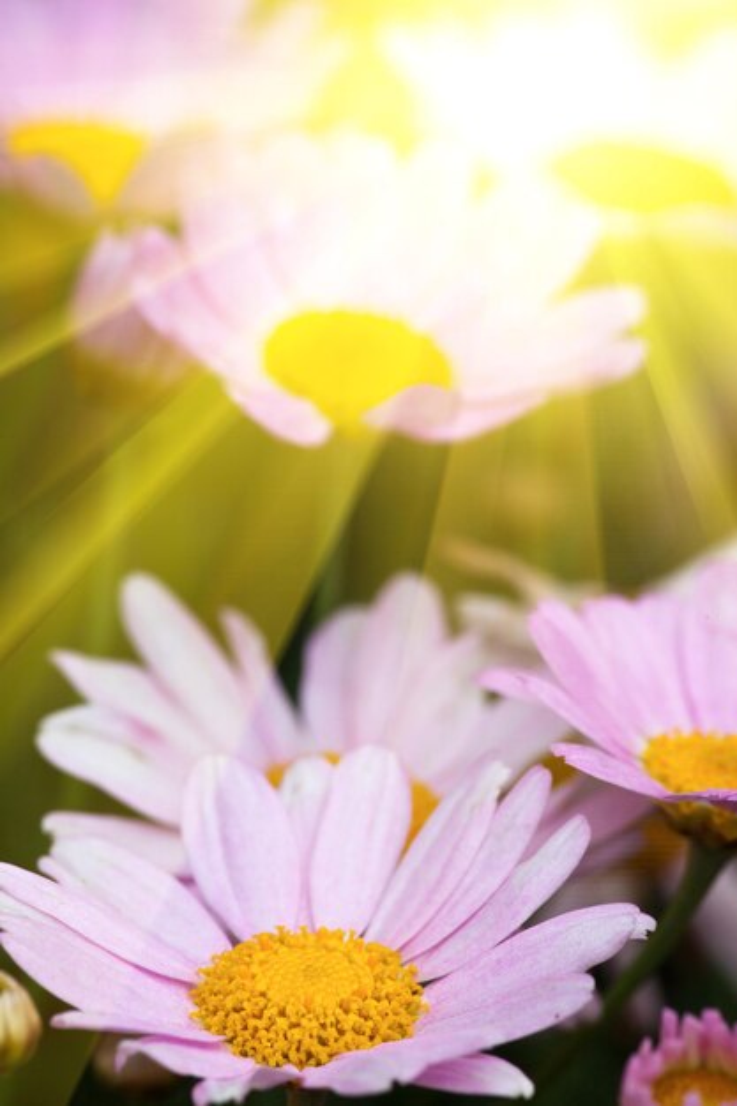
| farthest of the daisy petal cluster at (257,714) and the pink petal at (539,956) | The daisy petal cluster |
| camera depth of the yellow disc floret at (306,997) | 17 cm |
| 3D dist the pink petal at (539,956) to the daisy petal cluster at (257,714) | 7 cm |
